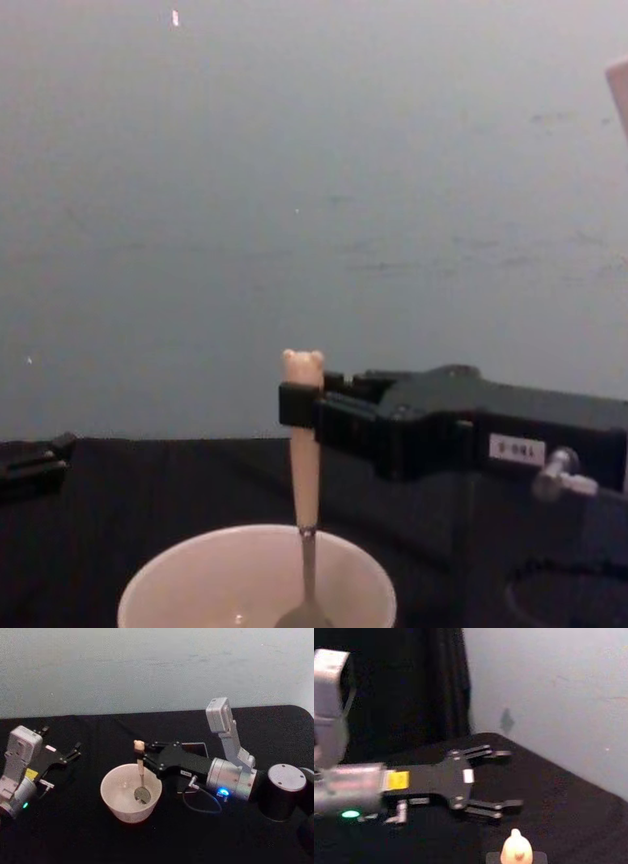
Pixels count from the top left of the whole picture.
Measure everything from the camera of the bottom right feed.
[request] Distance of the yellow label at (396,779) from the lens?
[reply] About 353 mm
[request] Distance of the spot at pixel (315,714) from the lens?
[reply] About 262 mm
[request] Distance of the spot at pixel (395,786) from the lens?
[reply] About 346 mm
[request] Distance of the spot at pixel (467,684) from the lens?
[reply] About 964 mm
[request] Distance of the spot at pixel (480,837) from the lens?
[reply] About 457 mm
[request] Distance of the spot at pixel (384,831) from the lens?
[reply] About 493 mm
